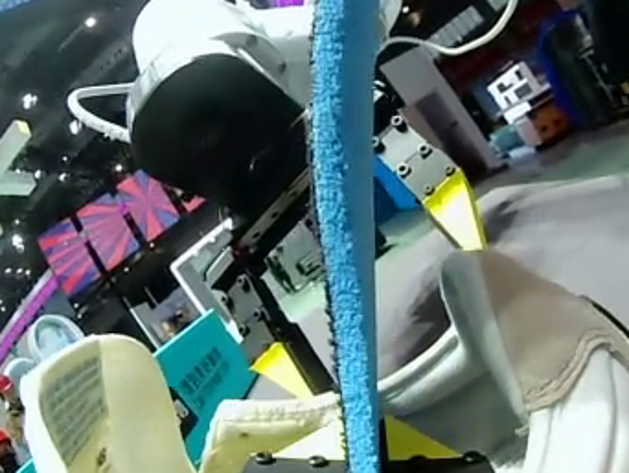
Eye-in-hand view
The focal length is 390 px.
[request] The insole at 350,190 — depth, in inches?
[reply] Approx. 2.4 in.
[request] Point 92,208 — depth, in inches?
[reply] Approx. 237.1 in.
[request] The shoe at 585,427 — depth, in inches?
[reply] Approx. 2.5 in.
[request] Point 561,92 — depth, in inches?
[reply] Approx. 163.4 in.
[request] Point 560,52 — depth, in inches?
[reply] Approx. 154.9 in.
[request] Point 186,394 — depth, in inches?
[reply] Approx. 18.0 in.
